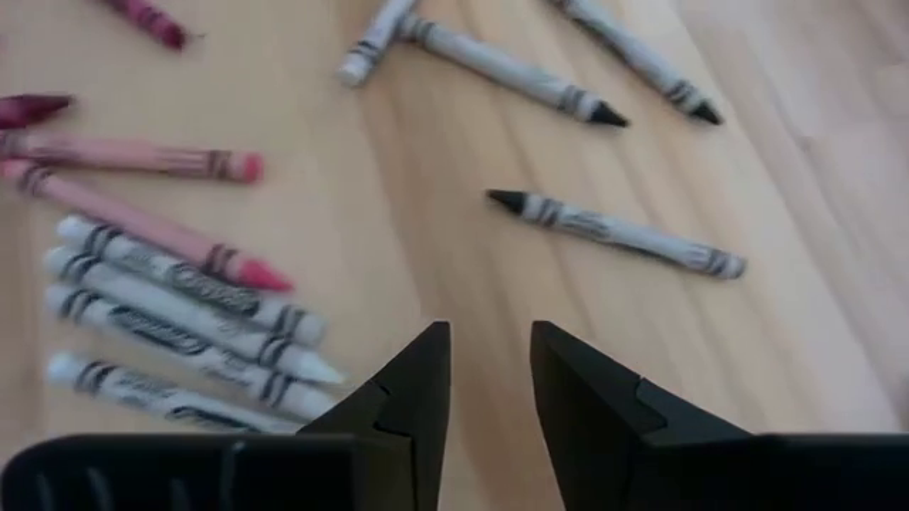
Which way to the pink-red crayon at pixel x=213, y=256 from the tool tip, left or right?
left

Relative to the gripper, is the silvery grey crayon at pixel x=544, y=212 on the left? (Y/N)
N

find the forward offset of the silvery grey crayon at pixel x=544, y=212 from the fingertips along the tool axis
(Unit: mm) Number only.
53

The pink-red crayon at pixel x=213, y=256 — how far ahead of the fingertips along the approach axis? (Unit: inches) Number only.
1.3

